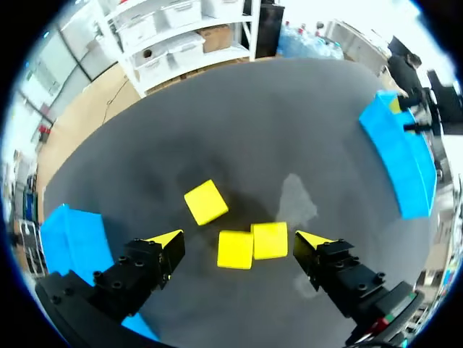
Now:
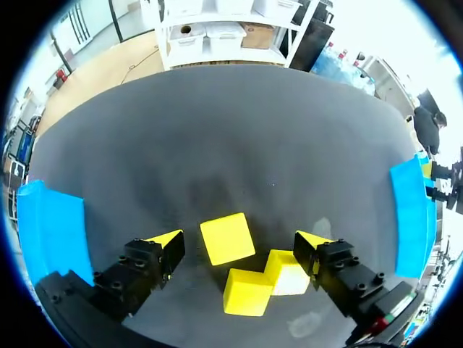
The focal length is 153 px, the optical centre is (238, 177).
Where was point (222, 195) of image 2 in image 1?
[202, 178]
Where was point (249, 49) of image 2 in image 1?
[212, 52]
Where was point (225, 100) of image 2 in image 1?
[189, 110]
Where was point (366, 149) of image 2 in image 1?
[326, 108]
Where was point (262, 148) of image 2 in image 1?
[224, 136]
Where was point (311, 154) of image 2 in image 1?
[267, 127]
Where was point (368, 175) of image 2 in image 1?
[333, 129]
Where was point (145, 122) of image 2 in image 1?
[136, 144]
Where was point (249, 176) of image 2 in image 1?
[219, 159]
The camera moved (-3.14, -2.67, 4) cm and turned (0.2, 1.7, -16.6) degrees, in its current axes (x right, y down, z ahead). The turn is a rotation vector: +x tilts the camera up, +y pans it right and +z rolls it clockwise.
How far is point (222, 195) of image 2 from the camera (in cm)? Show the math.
In image 1: (202, 178)
Lens distortion: small
Corrected for the turn = (202, 178) rotated by (-0.2, -1.7, 16.6) degrees = (198, 167)
Shift in y = 167 − 195 = -28 px
Pixels from centre = 167 − 177 = -10 px
Depth = (focal length × move down − pixels from centre × move ahead) ÷ shift = (153 × (-2.67) − (-10) × 4) ÷ (-28) = (-408.51 − (-40)) ÷ (-28) = -368.51 ÷ (-28) = 13.2 cm
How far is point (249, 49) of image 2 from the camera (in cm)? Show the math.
In image 1: (212, 52)
Lens distortion: too large to triangulate
Depth ≈ 101.9 cm
